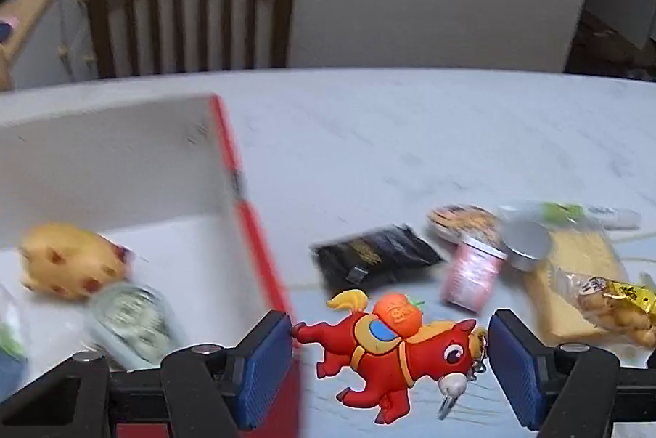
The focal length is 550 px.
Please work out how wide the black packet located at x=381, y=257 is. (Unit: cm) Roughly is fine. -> About 4 cm across.
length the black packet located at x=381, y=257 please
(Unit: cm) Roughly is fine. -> Around 8 cm, longest side.
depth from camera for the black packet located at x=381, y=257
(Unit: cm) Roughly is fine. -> 37 cm or so.
